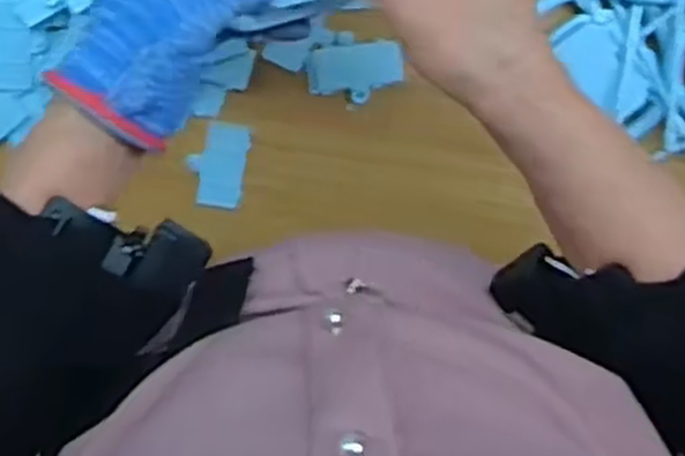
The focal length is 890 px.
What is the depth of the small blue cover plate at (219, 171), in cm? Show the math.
Edge pixels: (219, 121), (219, 208)
Physical size ≈ 5.4 cm
Size in the image = 208 - 121 = 87 px
Distance from the camera = focal length · physical size / size in the image = 890 · 5.4 / 87 = 55.2 cm
